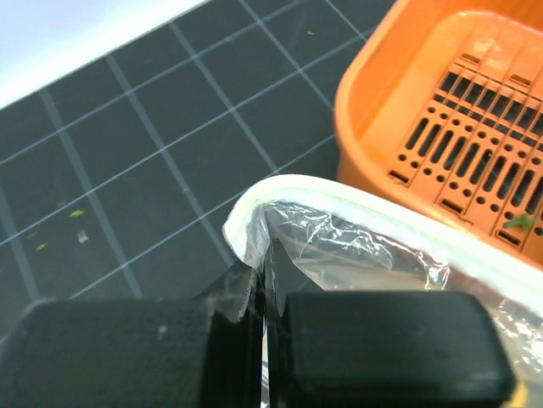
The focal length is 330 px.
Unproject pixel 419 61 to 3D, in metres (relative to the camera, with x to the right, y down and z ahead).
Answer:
(0.185, -0.181, 0.415)

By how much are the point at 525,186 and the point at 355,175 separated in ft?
0.827

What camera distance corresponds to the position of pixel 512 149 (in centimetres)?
37.7

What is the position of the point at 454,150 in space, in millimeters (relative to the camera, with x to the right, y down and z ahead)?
(212, -64, 385)

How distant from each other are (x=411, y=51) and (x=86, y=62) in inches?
17.60

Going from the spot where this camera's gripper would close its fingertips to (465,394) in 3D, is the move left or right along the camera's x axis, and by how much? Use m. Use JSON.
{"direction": "right", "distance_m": 0.020}

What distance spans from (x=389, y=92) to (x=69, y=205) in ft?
1.359

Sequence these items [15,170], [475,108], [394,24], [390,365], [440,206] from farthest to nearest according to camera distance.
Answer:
1. [15,170]
2. [475,108]
3. [440,206]
4. [394,24]
5. [390,365]

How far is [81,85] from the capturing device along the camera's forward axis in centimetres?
46.8

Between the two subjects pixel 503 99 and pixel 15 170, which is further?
pixel 15 170

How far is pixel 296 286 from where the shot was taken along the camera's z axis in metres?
0.092

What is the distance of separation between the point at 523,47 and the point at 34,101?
0.655 metres

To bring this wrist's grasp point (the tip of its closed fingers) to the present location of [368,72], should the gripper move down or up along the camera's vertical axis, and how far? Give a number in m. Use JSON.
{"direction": "up", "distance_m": 0.125}

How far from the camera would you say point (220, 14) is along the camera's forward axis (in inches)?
19.53

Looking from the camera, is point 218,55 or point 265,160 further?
point 218,55

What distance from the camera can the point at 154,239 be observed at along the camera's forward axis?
387 millimetres

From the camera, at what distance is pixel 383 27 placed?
25.3 cm

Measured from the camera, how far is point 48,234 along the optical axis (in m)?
0.397

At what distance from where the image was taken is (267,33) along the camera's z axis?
1.569 ft

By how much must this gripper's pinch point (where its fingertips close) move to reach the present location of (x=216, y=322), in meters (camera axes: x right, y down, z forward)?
(-0.003, -0.004, -0.109)

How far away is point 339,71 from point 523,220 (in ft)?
0.923

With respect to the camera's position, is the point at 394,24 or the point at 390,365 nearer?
the point at 390,365

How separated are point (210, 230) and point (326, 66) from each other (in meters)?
0.270

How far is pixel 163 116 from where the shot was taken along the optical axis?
0.442 meters

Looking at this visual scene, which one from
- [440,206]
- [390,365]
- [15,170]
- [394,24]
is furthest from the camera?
[15,170]

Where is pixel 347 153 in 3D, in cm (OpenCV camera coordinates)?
(5.1, -3.6, 22.7)

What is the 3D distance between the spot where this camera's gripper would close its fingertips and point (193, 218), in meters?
0.259
